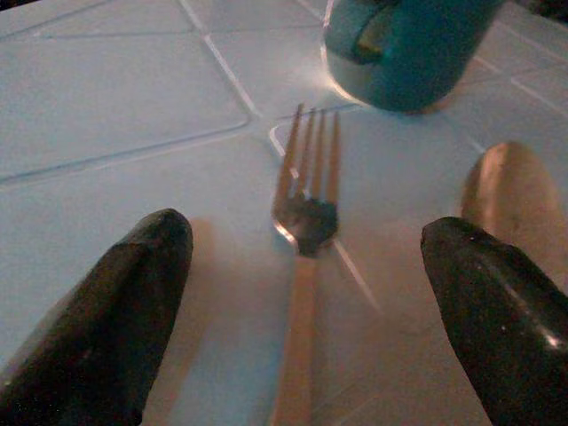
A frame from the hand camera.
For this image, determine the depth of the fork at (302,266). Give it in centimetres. 11.0
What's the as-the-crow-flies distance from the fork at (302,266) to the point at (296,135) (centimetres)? 6.4
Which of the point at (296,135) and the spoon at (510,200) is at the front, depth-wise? spoon at (510,200)
